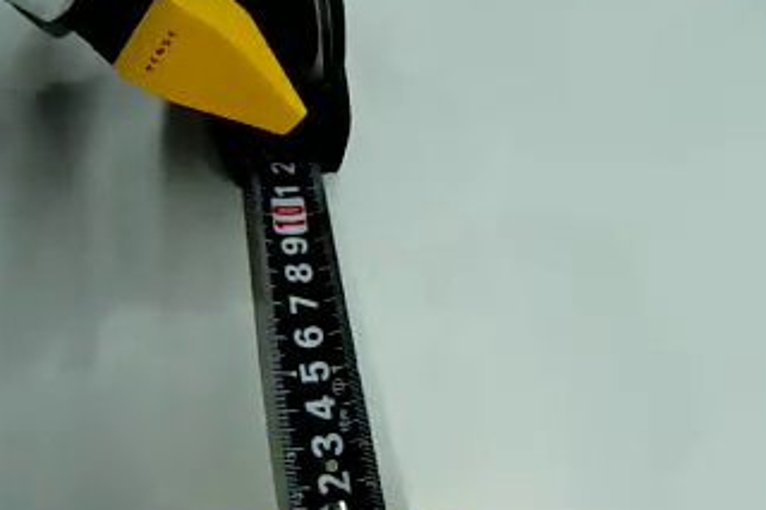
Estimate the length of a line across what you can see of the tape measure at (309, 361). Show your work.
Real span ~ 2.3 cm
Edge pixels: (263, 370), (353, 353)
Apparent span = sqrt((353 - 263)**2 + (370 - 353)**2) = 92 px
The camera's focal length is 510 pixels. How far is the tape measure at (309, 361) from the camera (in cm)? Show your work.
Depth = focal length * real span / apparent span = 510 * 2.3 / 92 = 12.8 cm
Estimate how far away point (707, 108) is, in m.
0.198
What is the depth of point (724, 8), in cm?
24.3
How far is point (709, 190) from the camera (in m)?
0.177
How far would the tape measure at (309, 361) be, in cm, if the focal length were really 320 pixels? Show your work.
Depth = focal length * real span / apparent span = 320 * 2.3 / 92 = 8.0 cm
